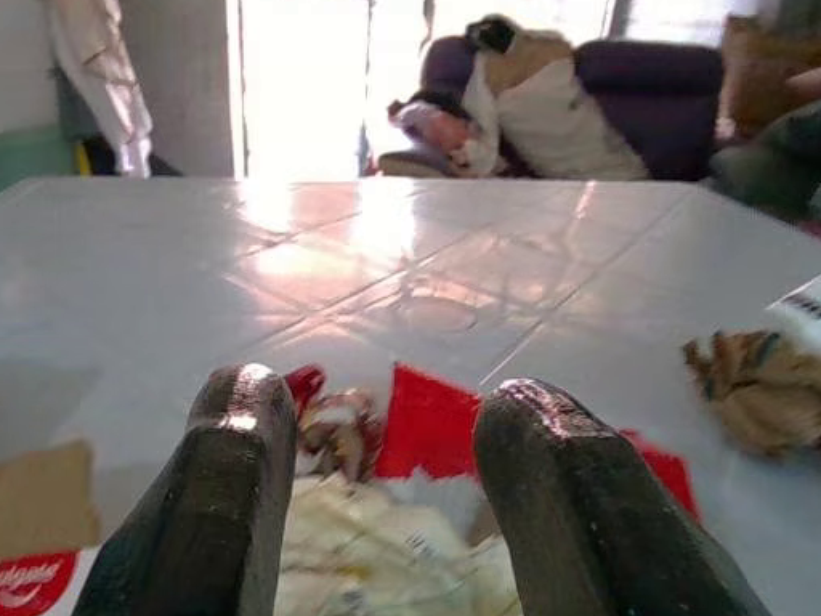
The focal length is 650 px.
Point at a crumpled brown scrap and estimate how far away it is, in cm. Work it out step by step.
Location: (770, 395)
Edges: (755, 455), (784, 335)
Span in pixels = sqrt((784 - 755)**2 + (455 - 335)**2) = 123 px
Actual span ~ 5.1 cm
Depth = focal length * actual span / span in pixels = 650 * 5.1 / 123 = 27.0 cm
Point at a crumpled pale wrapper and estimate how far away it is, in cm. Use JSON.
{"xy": [387, 605], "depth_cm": 16.2}
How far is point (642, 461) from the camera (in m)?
0.07
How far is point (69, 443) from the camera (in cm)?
27.4
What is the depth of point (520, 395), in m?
0.09
